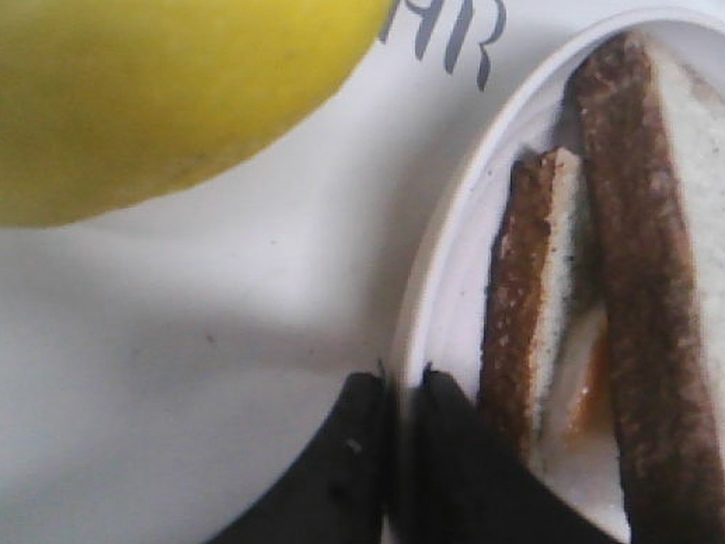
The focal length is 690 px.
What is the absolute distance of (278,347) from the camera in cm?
14.1

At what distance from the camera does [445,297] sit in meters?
0.148

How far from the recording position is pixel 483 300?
158 millimetres

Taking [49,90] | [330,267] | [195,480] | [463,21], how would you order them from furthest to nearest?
[463,21] > [330,267] > [195,480] > [49,90]

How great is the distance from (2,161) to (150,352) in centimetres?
5.3

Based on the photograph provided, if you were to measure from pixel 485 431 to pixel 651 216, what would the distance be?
0.072m

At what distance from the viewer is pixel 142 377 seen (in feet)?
0.410

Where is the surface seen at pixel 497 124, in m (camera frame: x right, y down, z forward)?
(0.026, -0.028, 0.130)

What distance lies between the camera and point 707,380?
0.129 meters

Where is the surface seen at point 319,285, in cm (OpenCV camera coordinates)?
(-0.9, 0.3, 14.9)

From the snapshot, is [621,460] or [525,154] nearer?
[621,460]

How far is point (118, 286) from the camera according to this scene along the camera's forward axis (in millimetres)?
125

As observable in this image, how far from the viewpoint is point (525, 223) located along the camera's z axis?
0.156 metres

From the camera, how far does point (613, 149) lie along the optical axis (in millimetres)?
153

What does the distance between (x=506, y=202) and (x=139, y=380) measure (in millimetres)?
91

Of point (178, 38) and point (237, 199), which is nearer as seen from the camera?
point (178, 38)

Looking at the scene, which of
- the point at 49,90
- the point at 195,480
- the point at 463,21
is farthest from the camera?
the point at 463,21

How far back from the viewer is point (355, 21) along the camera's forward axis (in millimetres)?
96

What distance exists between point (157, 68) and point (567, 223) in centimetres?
10.2

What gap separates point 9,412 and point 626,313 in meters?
0.116

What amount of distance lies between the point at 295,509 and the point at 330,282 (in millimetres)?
77

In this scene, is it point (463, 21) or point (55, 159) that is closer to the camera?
point (55, 159)

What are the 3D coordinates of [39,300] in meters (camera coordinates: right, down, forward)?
(-0.053, 0.005, 0.117)
